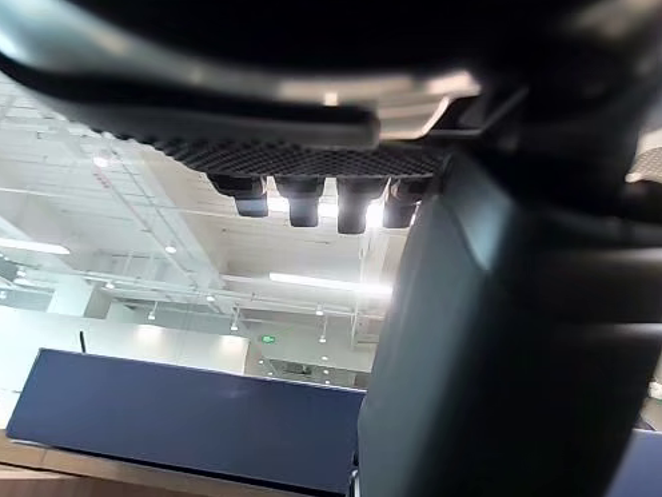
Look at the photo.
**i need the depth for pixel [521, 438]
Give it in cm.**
Around 5 centimetres.

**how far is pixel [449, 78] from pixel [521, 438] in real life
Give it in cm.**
Around 4 centimetres.

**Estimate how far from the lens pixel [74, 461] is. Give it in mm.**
Around 205 millimetres.

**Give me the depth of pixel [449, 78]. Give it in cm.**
Around 5 centimetres.

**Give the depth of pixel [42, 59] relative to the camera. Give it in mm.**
Around 47 millimetres.

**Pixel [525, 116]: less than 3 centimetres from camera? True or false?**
False.

